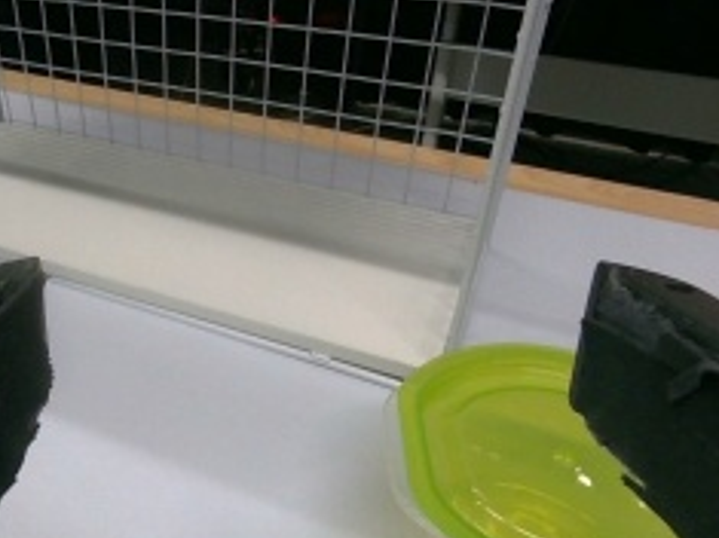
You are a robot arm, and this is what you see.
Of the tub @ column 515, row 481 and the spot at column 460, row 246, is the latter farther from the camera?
yes
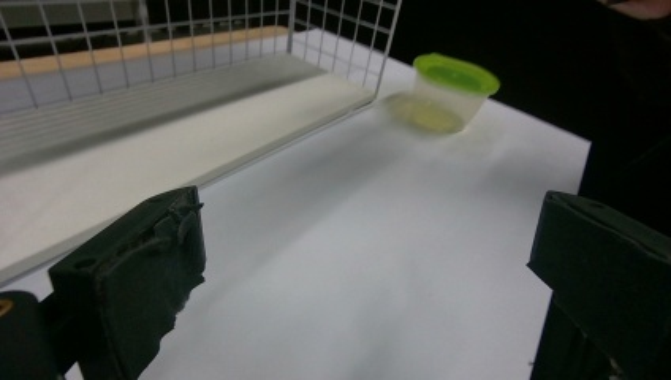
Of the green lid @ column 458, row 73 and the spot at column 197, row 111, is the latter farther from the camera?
no
